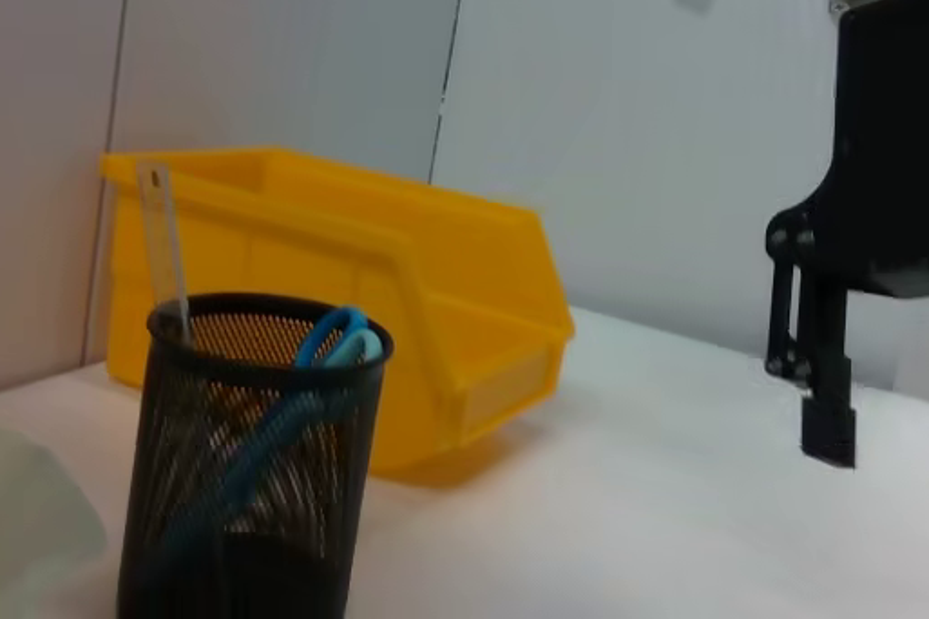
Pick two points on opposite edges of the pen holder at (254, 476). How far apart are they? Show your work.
Physical size ≈ 7.6 cm
Edge pixels: (136, 450), (366, 476)
Size in the image = √((366 − 136)² + (476 − 450)²) = 231 px
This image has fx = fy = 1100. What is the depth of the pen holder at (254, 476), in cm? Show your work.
Depth = focal length × physical size ÷ size in the image = 1100 × 7.6 ÷ 231 = 36.2 cm
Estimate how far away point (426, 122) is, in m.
0.922
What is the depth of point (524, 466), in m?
0.561
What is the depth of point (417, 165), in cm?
92.6
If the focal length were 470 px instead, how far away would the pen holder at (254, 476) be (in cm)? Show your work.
Depth = focal length × physical size ÷ size in the image = 470 × 7.6 ÷ 231 = 15.5 cm
